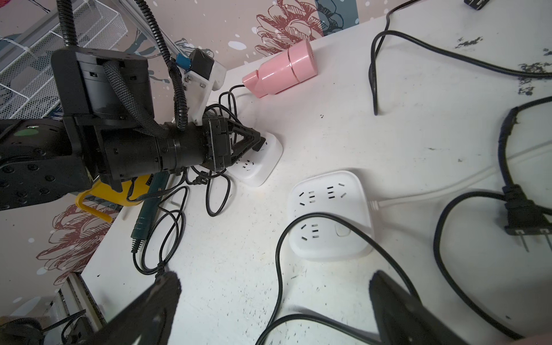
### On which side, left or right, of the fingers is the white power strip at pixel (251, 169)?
Hmm, left.

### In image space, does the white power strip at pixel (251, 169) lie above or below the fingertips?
The white power strip at pixel (251, 169) appears above the fingertips in the image.

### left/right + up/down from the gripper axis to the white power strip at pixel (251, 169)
Go 4 centimetres to the left and 6 centimetres down.

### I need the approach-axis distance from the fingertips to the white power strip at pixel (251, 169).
24 centimetres.

